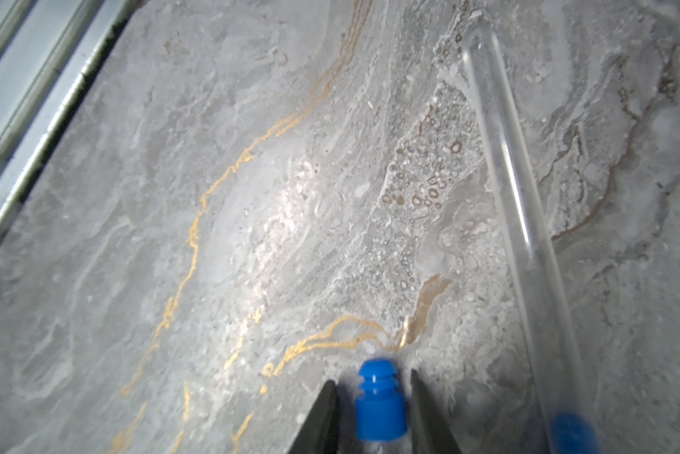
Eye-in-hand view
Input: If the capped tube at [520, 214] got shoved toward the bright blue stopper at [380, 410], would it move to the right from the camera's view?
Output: no
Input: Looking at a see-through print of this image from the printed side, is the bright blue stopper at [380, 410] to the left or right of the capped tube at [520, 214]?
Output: left
